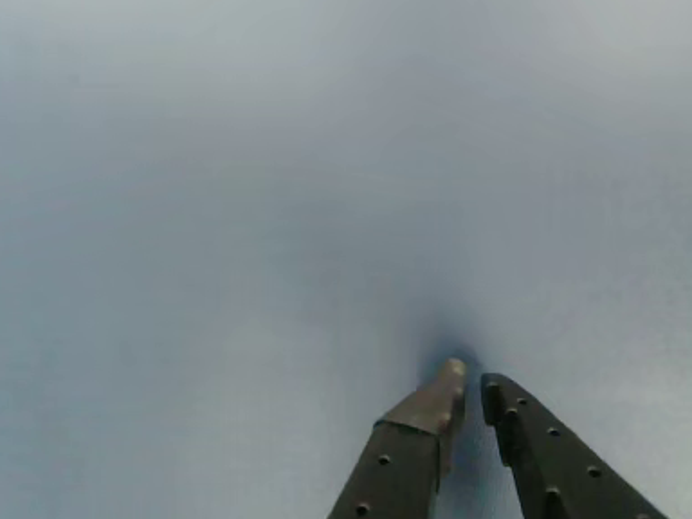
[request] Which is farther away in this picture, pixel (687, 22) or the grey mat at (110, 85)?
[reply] the grey mat at (110, 85)
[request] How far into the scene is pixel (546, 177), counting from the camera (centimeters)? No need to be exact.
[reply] 12 cm
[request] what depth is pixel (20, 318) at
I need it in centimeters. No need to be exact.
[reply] 15 cm
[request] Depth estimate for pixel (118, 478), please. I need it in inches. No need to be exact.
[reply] 6 in
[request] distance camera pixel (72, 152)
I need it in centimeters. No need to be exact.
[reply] 15 cm
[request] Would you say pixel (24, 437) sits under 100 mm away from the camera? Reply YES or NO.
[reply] NO
